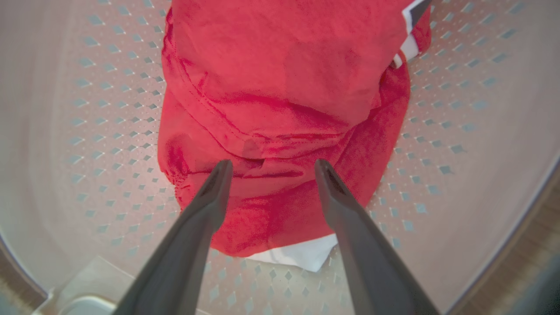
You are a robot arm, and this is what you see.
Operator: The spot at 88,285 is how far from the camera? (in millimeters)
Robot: 113
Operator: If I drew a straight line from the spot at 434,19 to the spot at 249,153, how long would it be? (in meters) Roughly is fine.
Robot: 0.16
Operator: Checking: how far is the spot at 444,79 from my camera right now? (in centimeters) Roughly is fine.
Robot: 13
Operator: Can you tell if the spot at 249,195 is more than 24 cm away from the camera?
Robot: no
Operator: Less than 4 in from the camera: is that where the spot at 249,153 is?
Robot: no
